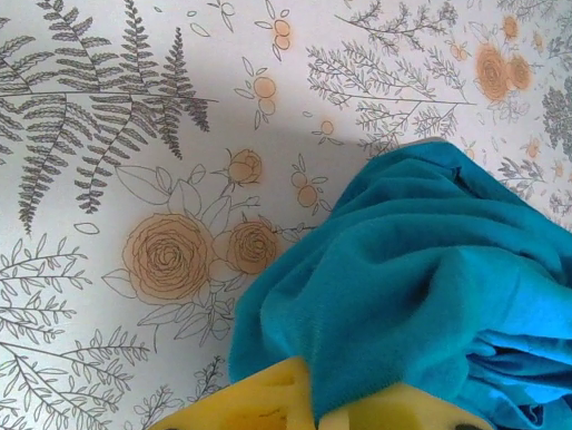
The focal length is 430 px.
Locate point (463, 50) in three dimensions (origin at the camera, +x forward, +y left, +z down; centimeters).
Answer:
(32.1, -13.5, -12.4)

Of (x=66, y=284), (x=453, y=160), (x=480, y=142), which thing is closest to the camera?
(x=66, y=284)

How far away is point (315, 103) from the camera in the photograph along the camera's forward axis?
24.4cm

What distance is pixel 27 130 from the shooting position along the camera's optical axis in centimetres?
17.2

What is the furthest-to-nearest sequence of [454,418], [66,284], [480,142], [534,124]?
[534,124] → [480,142] → [66,284] → [454,418]

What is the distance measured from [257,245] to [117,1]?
0.126m

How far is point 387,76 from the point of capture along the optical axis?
276 mm

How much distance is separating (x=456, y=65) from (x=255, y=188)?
0.644 feet

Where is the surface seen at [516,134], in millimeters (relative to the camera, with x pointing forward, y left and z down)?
(351, -193, -67)

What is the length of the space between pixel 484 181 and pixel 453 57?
0.339 ft

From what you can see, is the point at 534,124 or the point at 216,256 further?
the point at 534,124

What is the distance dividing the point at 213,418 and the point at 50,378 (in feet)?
0.433

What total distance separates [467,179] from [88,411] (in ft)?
0.793

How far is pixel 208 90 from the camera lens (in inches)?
8.32

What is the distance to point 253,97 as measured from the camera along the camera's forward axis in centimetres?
22.4

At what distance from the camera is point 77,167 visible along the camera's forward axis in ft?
0.589

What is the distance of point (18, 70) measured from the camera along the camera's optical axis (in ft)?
0.562

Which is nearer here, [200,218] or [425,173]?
[200,218]

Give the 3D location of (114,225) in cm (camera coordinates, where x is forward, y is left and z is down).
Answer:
(18.5, 7.2, 0.5)

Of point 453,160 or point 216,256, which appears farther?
point 453,160

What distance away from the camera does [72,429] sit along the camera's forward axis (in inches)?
6.73

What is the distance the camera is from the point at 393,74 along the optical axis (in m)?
0.279

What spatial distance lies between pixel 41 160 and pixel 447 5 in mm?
291
